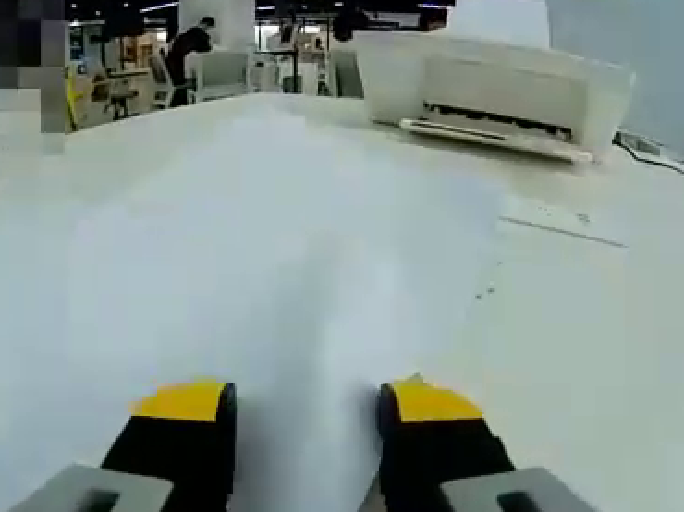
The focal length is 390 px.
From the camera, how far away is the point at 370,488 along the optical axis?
100 mm

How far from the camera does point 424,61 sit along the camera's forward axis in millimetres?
506

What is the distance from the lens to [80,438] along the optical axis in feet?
0.318

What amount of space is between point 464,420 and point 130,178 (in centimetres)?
34.2

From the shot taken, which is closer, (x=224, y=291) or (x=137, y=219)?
(x=224, y=291)

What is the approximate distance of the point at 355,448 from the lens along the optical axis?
0.372 feet

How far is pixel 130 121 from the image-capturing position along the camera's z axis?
1.928 feet

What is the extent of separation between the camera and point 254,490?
0.096 meters

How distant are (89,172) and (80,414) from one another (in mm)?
316

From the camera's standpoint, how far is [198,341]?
147mm

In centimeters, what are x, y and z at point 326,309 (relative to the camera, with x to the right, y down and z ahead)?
(-0.7, 2.4, 17.5)

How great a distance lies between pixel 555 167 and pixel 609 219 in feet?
0.556

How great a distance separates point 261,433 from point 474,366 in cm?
8.6

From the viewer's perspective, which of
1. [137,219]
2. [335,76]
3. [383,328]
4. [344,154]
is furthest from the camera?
[335,76]

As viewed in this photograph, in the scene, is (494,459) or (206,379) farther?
(206,379)

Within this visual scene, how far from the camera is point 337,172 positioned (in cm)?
35.7

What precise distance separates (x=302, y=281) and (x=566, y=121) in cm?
52.8

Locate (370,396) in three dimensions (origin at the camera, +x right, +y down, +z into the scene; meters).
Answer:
(0.011, 0.050, 0.133)

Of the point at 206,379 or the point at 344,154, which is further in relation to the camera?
the point at 344,154

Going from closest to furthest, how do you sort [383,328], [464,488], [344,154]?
[464,488] → [383,328] → [344,154]

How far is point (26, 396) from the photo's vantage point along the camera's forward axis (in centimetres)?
10.4

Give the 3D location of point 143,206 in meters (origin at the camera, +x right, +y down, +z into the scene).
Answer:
(-0.150, -0.035, 0.265)

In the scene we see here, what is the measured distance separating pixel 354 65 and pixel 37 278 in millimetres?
2325
